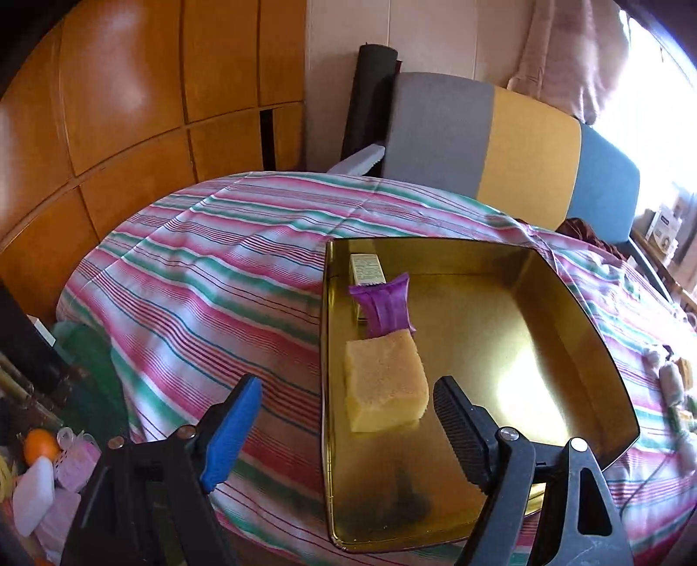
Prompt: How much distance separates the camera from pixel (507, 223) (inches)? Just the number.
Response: 16.2

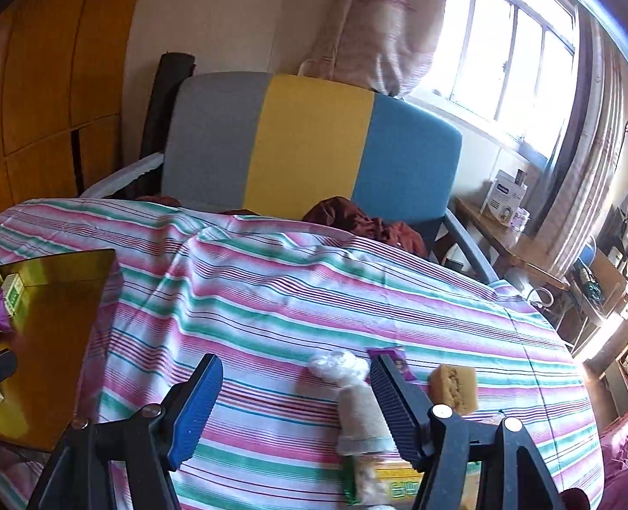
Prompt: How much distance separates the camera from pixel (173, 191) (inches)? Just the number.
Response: 37.3

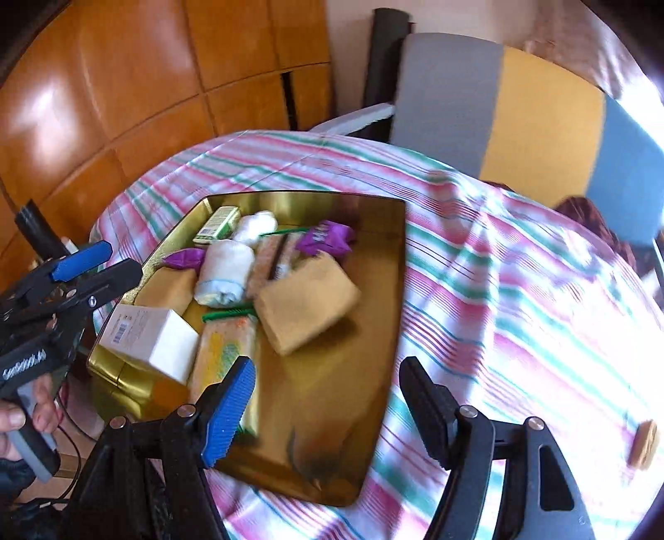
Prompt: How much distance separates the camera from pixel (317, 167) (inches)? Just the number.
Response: 16.4

